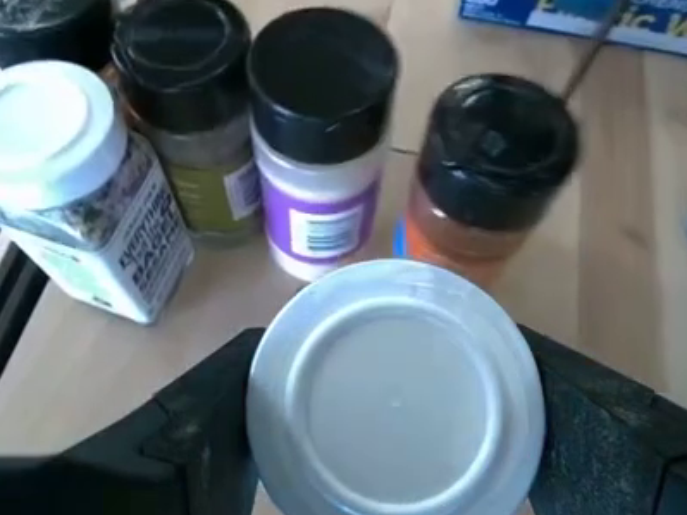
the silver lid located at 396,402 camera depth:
85 millimeters
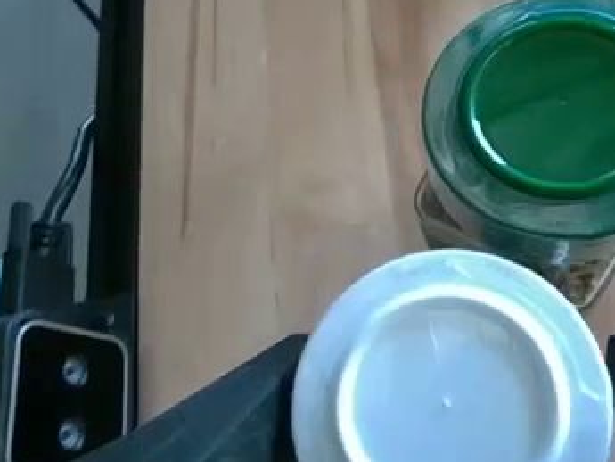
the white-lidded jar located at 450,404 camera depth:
76 millimeters
